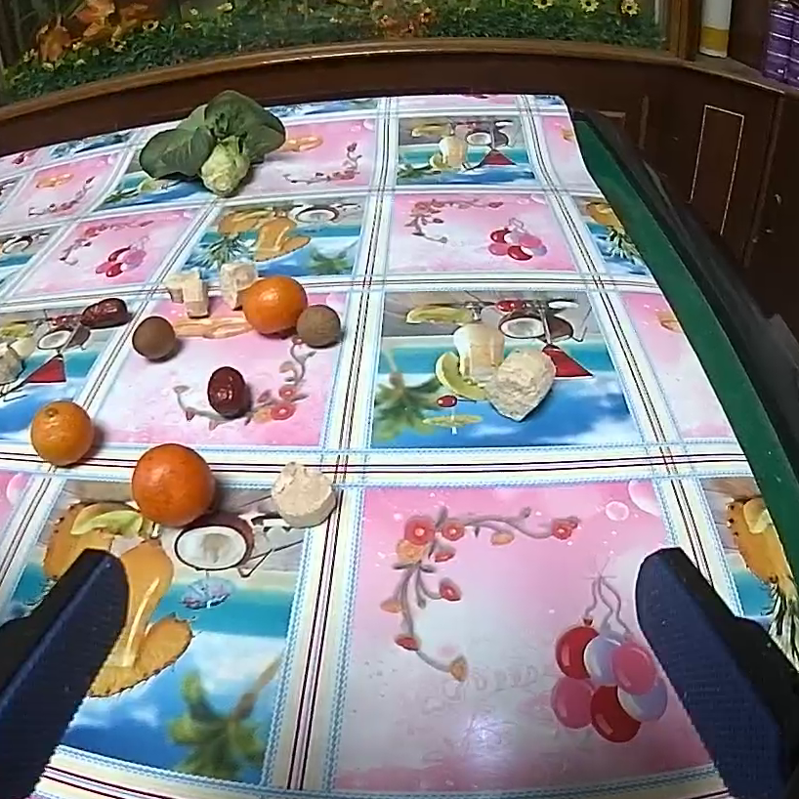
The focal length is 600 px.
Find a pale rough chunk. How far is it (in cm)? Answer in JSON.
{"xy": [525, 377], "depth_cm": 26.1}
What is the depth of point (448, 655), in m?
0.19
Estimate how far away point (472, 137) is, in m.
0.54
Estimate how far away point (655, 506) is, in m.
0.23
